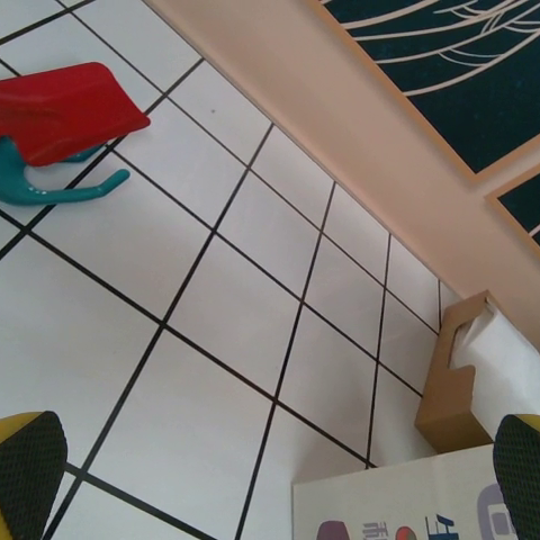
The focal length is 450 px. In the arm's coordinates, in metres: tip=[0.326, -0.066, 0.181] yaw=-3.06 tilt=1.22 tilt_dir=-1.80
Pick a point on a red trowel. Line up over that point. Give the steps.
Red trowel: at (59, 113)
Where the gripper would land: (31, 521)
Offset right in the image ≈ -0.062 m (as if seen from straight overhead; perspective puts the point's pixel right of the landing spot)
Offset up in the image ≈ 0.224 m
Image right, in the arm's axes = (cos(yaw), sin(yaw)) = (cos(-3.06), sin(-3.06)) = (-0.997, -0.082)
Image up, in the arm's axes = (-sin(yaw), cos(yaw)) = (0.082, -0.997)
Move = offset right * image right + offset up * image up = -0.062 * (-0.997, -0.082) + 0.224 * (0.082, -0.997) = (0.080, -0.218) m
Target = tip + move = (0.326, -0.066) + (0.080, -0.218) = (0.406, -0.284) m
Length of the move = sqrt(0.080^2 + (-0.218)^2) = 0.232 m
Lined up before moving (within 0.02 m)? 0.232 >= 0.02, so no
